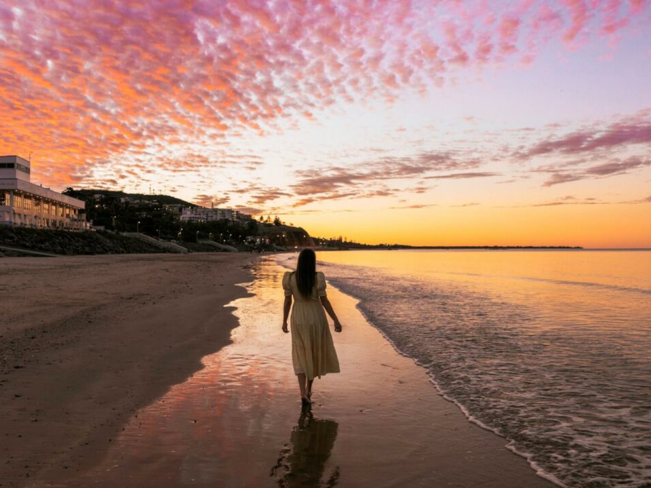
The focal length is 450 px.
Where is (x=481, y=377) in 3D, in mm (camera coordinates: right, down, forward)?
(2982, 2575, 8721)

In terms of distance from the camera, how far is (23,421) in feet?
17.5

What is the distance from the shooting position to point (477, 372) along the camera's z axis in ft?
29.9

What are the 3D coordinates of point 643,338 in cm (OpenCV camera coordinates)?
(936, 280, 1351)

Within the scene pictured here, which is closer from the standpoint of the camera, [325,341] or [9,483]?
[9,483]

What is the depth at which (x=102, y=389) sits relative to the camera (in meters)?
6.72

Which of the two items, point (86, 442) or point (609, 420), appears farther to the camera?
point (609, 420)

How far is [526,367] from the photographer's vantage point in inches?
378

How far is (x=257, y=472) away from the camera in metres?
4.43

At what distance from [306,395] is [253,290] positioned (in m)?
19.2

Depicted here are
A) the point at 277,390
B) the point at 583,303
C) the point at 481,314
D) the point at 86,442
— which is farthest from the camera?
the point at 583,303

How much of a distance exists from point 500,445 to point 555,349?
282 inches

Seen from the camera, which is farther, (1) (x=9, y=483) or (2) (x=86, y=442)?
(2) (x=86, y=442)

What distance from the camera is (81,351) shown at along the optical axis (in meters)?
8.87

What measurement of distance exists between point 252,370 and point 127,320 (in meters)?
6.04

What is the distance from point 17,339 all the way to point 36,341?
37cm

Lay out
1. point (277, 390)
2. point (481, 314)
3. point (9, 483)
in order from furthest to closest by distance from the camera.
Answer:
point (481, 314) > point (277, 390) > point (9, 483)

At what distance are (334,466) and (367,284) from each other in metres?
30.3

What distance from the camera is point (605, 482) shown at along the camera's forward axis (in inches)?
187

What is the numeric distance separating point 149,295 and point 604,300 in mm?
23362

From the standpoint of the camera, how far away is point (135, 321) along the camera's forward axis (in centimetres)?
1265

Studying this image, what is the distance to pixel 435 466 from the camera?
15.7 feet

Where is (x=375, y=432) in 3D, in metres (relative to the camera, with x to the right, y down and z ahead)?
(0.62, 2.38, 5.68)
